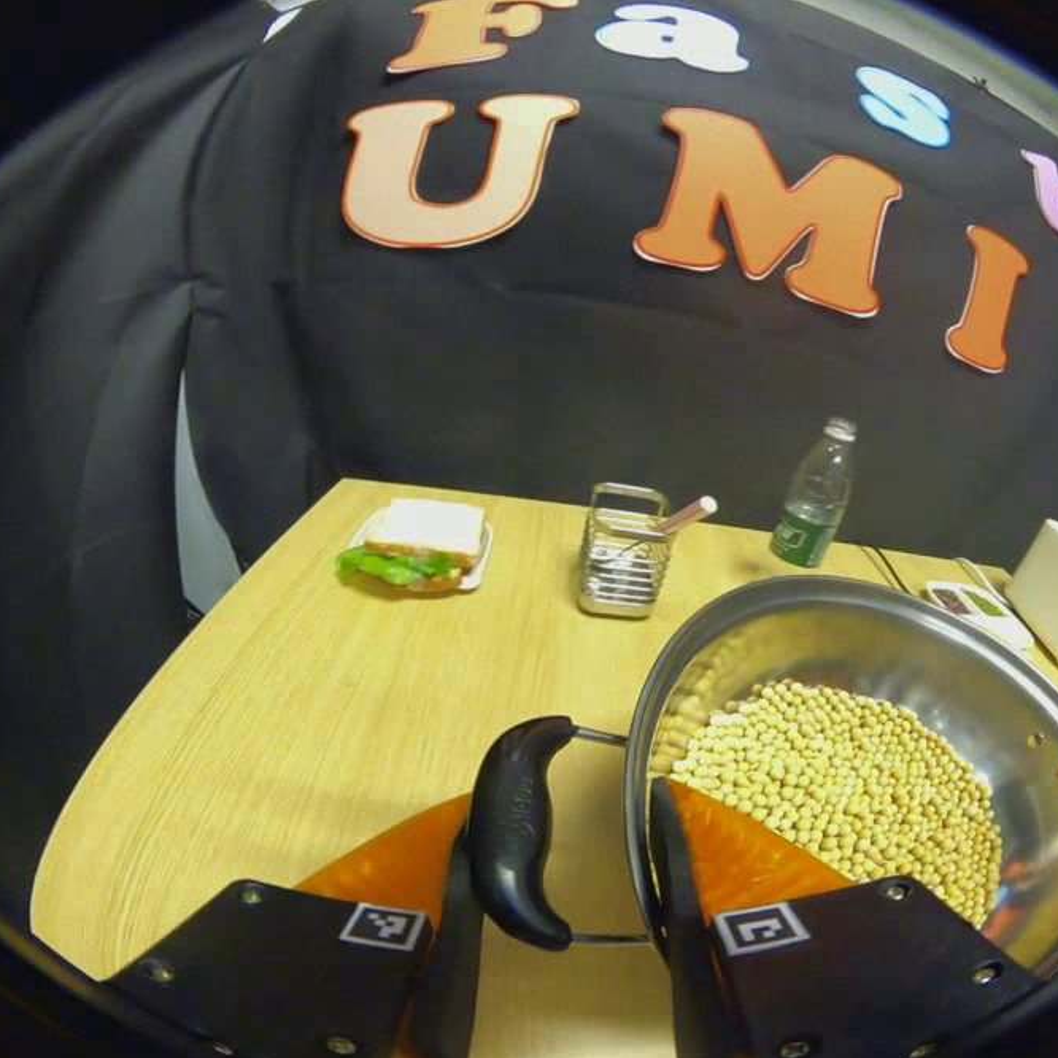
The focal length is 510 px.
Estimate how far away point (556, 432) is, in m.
0.723
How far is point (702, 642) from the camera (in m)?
0.191
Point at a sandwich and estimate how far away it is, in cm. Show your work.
Location: (423, 539)
Edge pixels: (356, 545), (483, 545)
Apparent span = 483 − 356 = 127 px
Actual span ≈ 11.9 cm
Depth = focal length × actual span ÷ apparent span = 510 × 11.9 ÷ 127 = 47.8 cm
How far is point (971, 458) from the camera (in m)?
0.680
